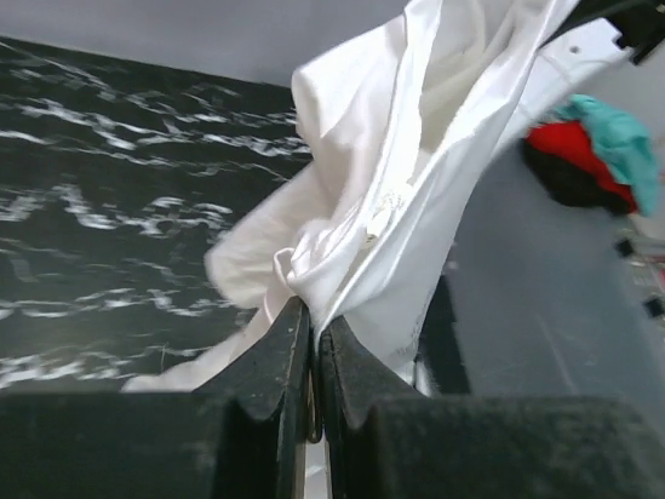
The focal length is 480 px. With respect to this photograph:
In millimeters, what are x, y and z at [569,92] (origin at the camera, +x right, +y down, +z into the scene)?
(225, -149, 453)

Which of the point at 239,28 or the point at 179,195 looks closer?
the point at 179,195

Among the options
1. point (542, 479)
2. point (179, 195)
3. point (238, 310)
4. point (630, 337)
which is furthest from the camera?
point (630, 337)

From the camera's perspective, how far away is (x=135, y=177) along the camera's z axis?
50.8 centimetres

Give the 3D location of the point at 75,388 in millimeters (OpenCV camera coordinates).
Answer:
(-213, 115, 385)

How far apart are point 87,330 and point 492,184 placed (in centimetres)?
60.3

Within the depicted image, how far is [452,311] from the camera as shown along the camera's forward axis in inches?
23.09

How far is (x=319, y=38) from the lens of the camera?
2.154 feet

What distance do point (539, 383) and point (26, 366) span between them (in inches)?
21.69

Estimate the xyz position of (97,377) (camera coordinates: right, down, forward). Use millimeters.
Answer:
(-200, 109, 396)

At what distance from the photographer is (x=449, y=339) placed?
1.849 feet

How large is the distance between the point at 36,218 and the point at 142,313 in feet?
0.45

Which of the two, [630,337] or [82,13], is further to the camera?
[630,337]

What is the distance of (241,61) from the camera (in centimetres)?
64.7

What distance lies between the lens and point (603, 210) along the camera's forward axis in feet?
2.77

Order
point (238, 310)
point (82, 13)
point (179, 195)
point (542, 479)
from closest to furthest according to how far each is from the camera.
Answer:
point (542, 479) < point (238, 310) < point (179, 195) < point (82, 13)

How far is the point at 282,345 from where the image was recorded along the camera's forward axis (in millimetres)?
103

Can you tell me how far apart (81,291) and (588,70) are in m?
0.51

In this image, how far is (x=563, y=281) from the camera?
702mm

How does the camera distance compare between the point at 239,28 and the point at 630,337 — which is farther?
the point at 630,337

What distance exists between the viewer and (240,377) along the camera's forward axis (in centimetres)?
8.6

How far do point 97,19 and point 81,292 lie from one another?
1.169 feet

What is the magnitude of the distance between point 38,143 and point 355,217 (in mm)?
478
